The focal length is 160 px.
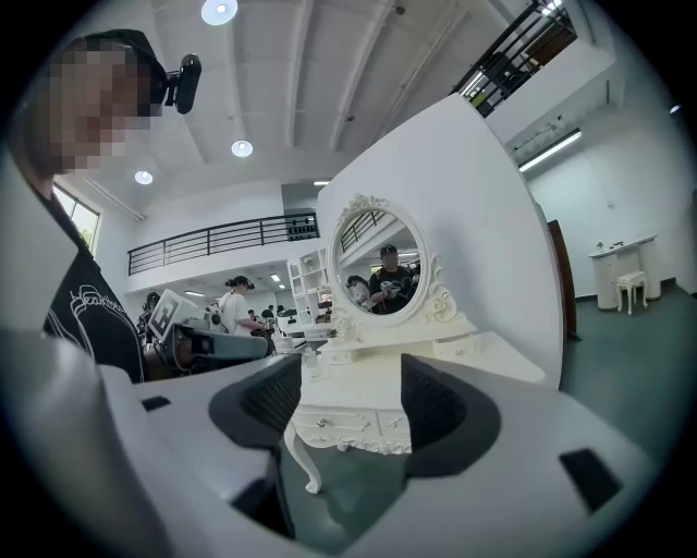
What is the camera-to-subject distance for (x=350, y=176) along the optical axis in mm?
1932

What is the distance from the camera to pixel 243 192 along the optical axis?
4.210 m

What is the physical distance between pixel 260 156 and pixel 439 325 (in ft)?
19.797

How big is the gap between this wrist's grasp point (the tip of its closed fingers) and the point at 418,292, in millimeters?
700

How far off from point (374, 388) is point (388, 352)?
0.296 meters

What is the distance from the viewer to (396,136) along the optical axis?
1056 millimetres

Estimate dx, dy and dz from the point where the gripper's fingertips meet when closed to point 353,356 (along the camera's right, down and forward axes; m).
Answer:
(0.032, 0.335, 0.651)

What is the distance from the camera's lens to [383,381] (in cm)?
53.0

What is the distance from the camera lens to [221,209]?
12.999 feet

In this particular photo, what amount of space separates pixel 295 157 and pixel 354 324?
5706 millimetres

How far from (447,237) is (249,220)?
4961mm

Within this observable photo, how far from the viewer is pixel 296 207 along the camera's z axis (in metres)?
4.860

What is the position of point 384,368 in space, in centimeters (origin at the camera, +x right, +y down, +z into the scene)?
(15.3, 37.9, 62.3)

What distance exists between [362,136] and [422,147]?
5.000 metres

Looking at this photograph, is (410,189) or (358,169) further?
(358,169)

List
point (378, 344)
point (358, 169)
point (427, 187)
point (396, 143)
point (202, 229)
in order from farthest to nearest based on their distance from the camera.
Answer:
point (202, 229)
point (358, 169)
point (396, 143)
point (427, 187)
point (378, 344)

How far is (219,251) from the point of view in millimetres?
3865

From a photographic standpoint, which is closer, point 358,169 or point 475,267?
point 475,267

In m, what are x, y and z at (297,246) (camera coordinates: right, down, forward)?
(-1.385, -0.848, 4.368)

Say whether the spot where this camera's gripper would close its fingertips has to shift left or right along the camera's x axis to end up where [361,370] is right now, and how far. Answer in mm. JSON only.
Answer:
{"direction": "right", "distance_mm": 63}

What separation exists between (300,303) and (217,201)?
4336 mm

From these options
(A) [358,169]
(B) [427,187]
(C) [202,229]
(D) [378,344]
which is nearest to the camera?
(D) [378,344]

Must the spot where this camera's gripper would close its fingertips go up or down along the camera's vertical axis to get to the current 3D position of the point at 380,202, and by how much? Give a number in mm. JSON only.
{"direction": "up", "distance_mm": 443}

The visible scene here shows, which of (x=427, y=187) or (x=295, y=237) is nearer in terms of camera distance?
(x=427, y=187)

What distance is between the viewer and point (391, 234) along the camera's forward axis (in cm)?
85.2

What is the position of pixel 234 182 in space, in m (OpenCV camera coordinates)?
(-3.469, -2.909, 4.020)

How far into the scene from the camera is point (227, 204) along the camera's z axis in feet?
13.209
